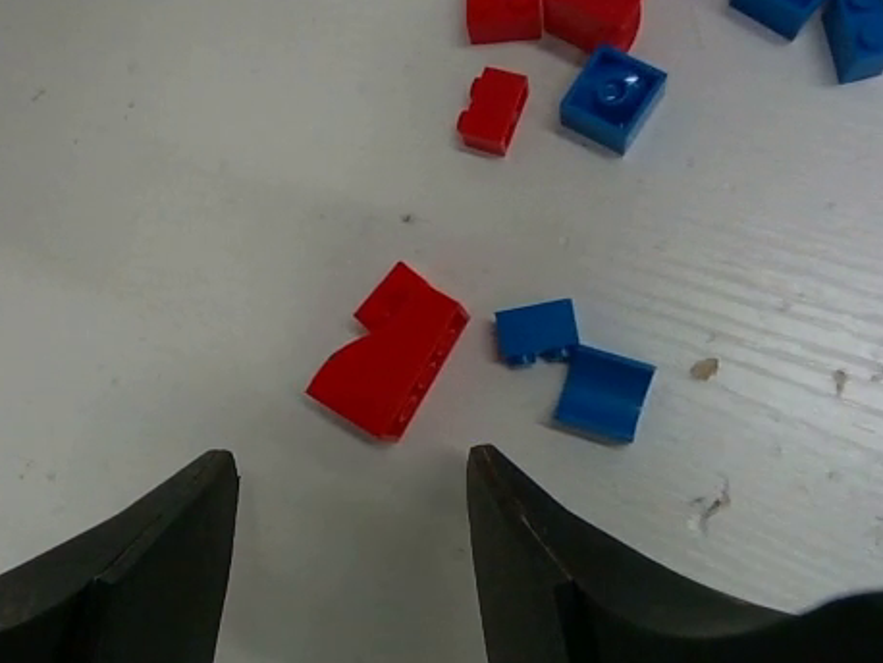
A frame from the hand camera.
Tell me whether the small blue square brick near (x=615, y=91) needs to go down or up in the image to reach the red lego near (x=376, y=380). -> down
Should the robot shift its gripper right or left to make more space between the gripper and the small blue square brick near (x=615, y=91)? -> left
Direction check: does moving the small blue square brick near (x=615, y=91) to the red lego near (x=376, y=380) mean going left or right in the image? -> left
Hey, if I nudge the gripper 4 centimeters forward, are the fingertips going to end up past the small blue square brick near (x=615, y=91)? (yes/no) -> No.
